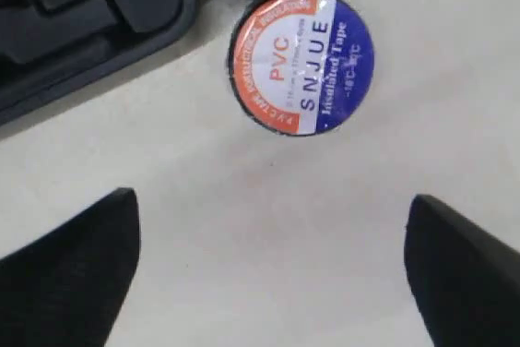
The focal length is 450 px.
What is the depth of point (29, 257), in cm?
8.0
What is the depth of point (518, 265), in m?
0.08
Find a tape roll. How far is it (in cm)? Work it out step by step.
Location: (301, 59)
Edges: (234, 90), (370, 36)
Span in the image = √((370 − 234)² + (90 − 36)²) = 146 px
Actual span ≈ 5.1 cm
Distance = focal length × actual span / span in the image = 450 × 5.1 / 146 = 15.7 cm
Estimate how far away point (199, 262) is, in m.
0.20
